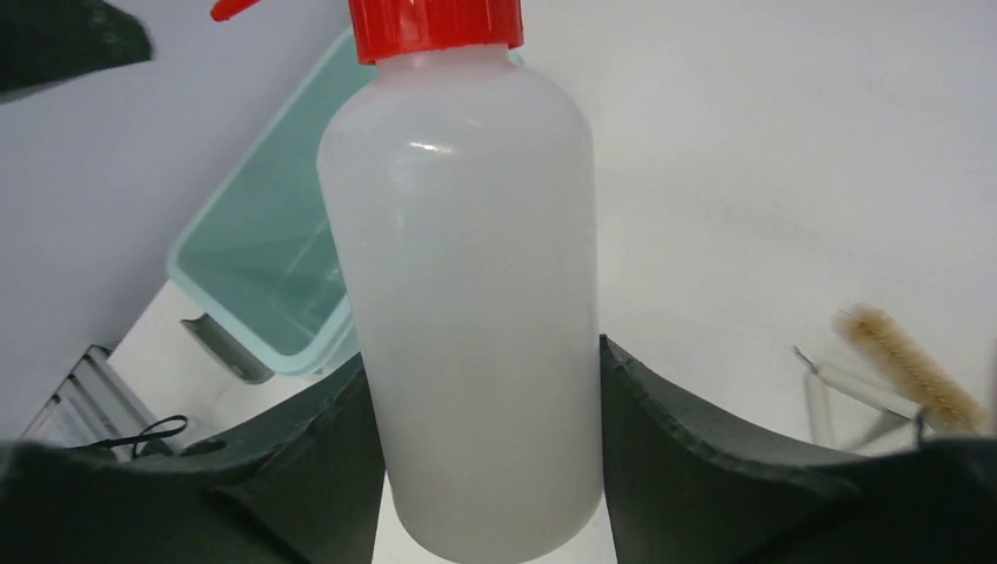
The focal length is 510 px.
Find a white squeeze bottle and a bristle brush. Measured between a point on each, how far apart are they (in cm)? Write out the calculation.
White squeeze bottle: at (455, 152), depth ≈ 8.4 cm
Bristle brush: at (867, 326), depth ≈ 33.5 cm
Offset in the image plane ≈ 25.7 cm
Depth offset = 33.5 - 8.4 = 25.1 cm
Straight-line distance = sqrt(offset in the image plane^2 + depth offset^2) = sqrt(25.7^2 + 25.1^2) = 35.9 cm
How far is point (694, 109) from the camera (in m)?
0.469
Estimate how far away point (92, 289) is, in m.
0.638
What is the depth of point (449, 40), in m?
0.088
